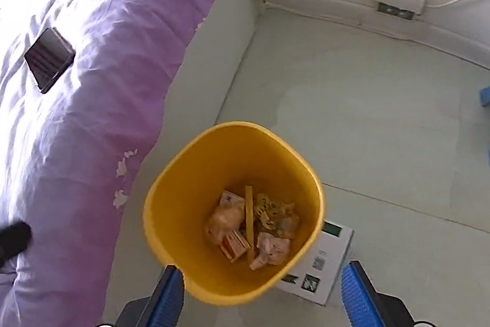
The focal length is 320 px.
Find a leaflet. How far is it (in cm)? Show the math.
Position in the image: (319, 268)
Opposite edges: (300, 297), (332, 222)
Apparent size = sqrt((332 - 300)^2 + (297 - 222)^2) = 82 px
Physical size ≈ 15.5 cm
Distance = focal length * physical size / apparent size = 320 * 15.5 / 82 = 60.5 cm
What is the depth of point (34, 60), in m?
0.395
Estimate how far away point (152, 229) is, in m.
0.401
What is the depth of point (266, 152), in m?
0.469
